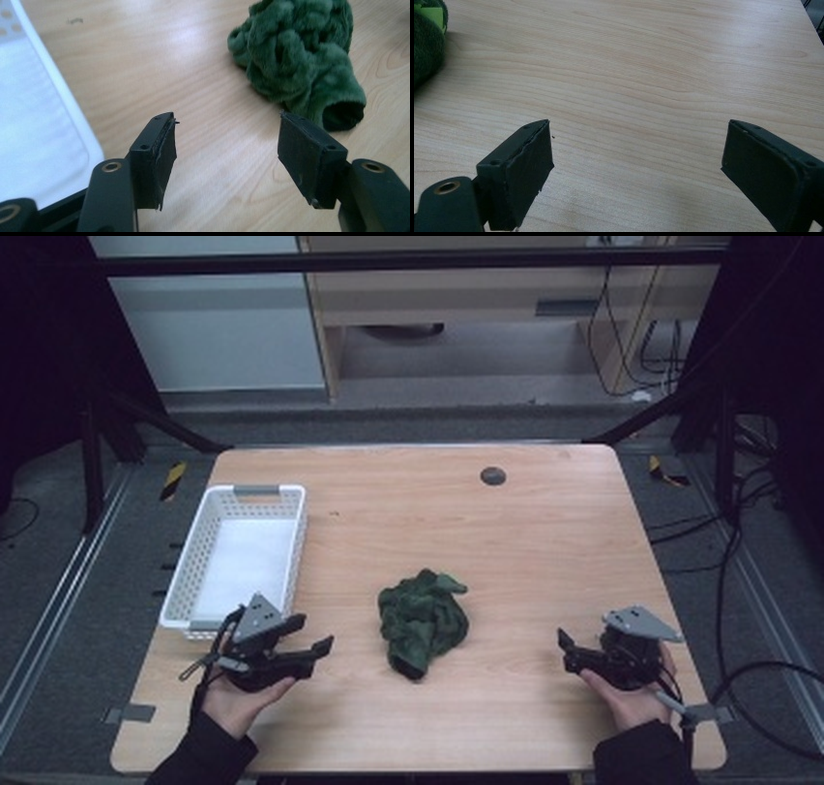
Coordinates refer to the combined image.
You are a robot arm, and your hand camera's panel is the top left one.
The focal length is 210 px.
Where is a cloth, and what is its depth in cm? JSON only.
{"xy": [299, 53], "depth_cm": 16.0}
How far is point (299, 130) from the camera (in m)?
0.083
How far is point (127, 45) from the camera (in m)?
0.249
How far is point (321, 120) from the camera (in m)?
0.174
